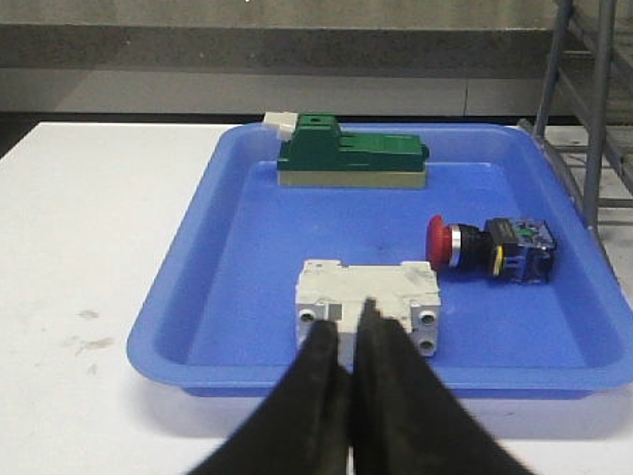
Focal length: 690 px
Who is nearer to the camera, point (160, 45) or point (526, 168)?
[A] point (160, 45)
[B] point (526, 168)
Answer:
[B]
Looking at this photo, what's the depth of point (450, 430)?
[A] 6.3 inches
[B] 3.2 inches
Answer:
[B]
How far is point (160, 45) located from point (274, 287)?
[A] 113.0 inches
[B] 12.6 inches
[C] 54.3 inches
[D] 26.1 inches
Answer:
[B]
